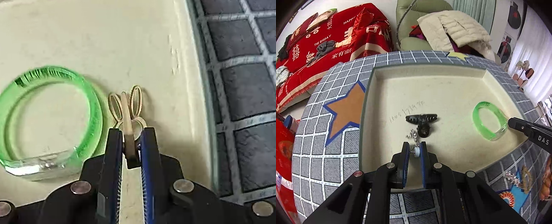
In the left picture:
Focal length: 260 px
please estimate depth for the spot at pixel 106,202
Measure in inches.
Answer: about 3.0 inches
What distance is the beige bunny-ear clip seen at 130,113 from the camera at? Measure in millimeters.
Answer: about 150 millimeters
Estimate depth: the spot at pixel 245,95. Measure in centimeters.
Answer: about 15.3 centimeters
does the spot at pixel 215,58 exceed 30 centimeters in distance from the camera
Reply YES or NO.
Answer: NO
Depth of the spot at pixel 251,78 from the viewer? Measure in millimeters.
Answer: about 157 millimeters
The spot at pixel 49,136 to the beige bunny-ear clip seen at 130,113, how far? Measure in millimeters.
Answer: about 54 millimeters
